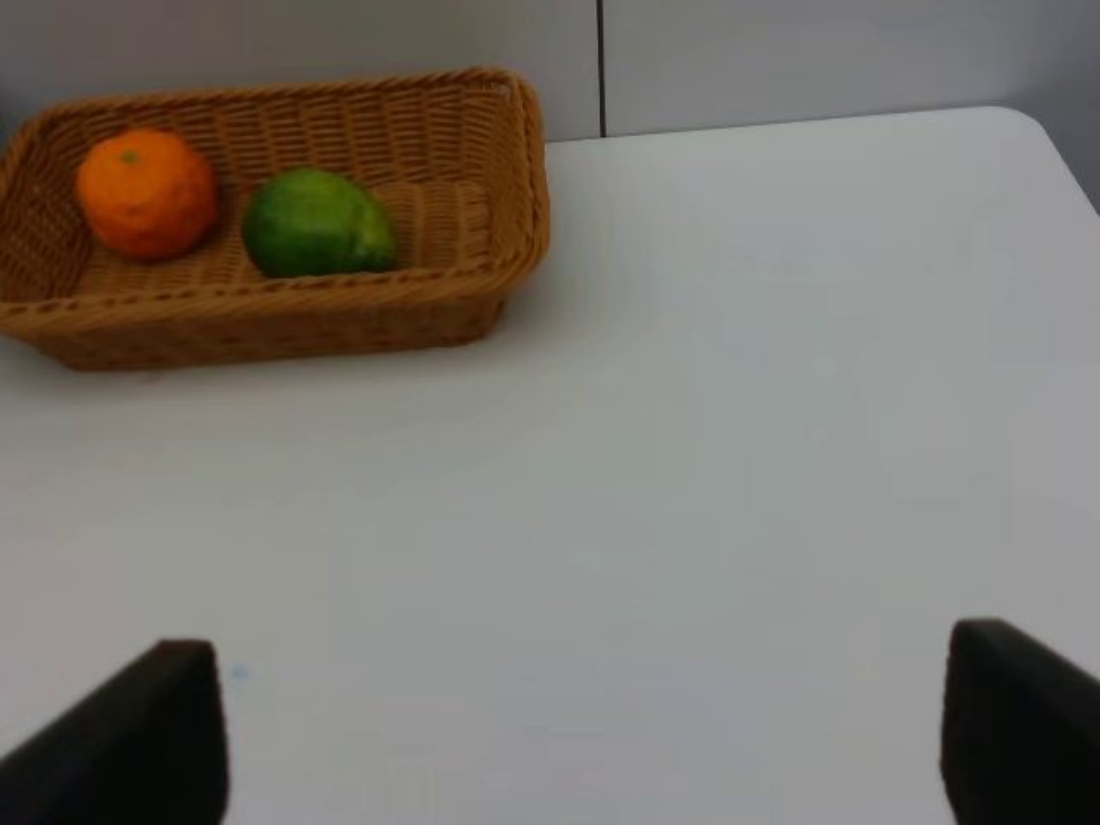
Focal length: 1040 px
How wide is the orange, for grasping purposes? Use centimeters. Reply in plain English. Answer: A grasp on the orange requires a jaw opening of about 7.3 cm.
Is it the tan basket or the green lime that's closer to the camera? Reply in plain English. Answer: Between the tan basket and the green lime, the lens is nearest to the green lime.
